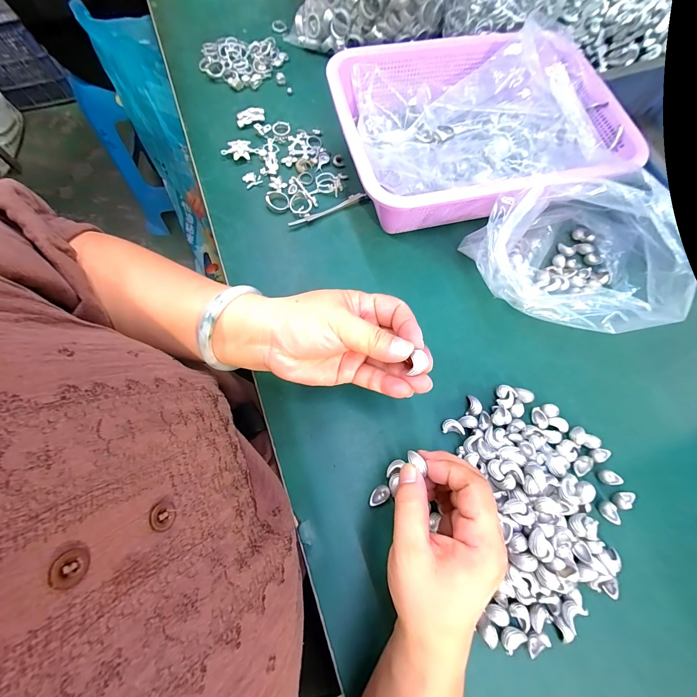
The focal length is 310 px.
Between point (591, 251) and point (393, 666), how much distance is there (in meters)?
0.43

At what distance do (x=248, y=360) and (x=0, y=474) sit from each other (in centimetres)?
13.3

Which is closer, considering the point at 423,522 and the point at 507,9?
the point at 423,522

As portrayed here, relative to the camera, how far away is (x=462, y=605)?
0.580ft

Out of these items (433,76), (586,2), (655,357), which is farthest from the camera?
(586,2)

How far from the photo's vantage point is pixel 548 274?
0.35 meters

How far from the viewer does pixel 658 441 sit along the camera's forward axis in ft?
0.99

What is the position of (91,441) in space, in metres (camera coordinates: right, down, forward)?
(-0.114, 0.041, 0.139)

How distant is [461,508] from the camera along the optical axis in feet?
0.64

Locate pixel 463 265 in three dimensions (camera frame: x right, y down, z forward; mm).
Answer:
(132, -96, 357)

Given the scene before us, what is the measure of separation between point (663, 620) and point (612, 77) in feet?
1.84

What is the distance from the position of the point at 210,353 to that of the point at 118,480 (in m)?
0.10

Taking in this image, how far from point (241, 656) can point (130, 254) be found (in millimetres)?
270

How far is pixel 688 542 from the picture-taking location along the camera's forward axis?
0.27 metres

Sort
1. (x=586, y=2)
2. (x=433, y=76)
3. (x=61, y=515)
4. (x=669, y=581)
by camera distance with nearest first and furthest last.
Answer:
1. (x=61, y=515)
2. (x=669, y=581)
3. (x=433, y=76)
4. (x=586, y=2)

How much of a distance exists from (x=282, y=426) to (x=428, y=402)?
14.1 cm

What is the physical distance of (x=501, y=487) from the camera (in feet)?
0.84

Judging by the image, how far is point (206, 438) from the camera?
0.616 ft

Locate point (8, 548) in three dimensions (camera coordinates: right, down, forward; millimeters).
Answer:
(-120, 71, 110)

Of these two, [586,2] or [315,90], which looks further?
[586,2]

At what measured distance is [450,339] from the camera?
0.33m

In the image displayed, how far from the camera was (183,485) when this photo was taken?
167 mm

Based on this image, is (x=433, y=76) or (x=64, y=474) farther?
(x=433, y=76)
